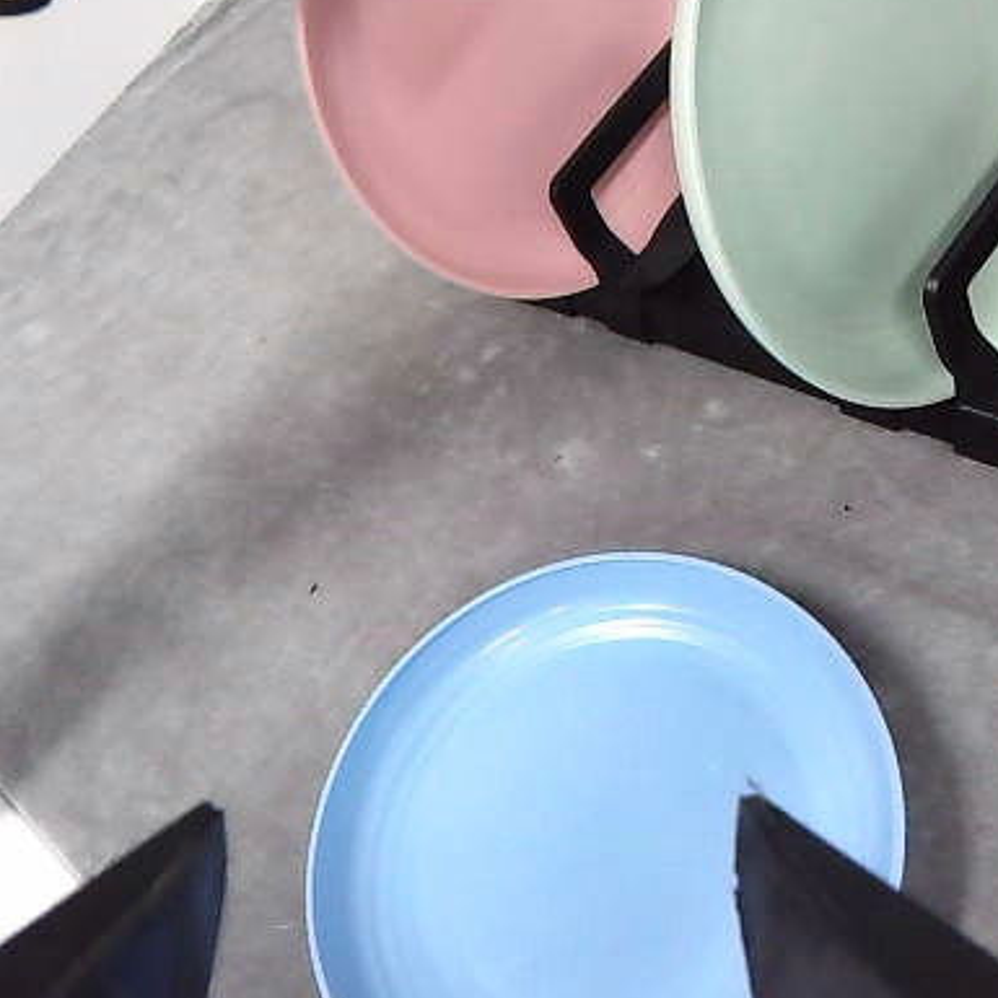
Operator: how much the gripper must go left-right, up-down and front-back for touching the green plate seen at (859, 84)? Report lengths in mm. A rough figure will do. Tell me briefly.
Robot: 121 millimeters right, 78 millimeters up and 295 millimeters forward.
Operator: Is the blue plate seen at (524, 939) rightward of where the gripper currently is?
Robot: Yes.
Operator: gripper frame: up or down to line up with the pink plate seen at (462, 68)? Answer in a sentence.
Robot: To aim directly at the pink plate seen at (462, 68), the end effector must shift, in its own frame, up.
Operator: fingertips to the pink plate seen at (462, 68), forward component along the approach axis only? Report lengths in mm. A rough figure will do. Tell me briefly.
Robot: The pink plate seen at (462, 68): 416 millimeters.
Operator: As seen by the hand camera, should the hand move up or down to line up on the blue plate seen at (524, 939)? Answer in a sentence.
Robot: I'd say down.
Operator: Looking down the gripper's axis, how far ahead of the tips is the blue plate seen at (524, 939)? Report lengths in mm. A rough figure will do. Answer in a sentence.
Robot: The blue plate seen at (524, 939) is 203 millimeters ahead.
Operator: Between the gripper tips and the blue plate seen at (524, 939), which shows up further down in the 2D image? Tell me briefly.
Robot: In the 2D image, the blue plate seen at (524, 939) appears further down.
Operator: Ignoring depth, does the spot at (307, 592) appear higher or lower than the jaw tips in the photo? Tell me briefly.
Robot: The spot at (307, 592) is higher in the photo.
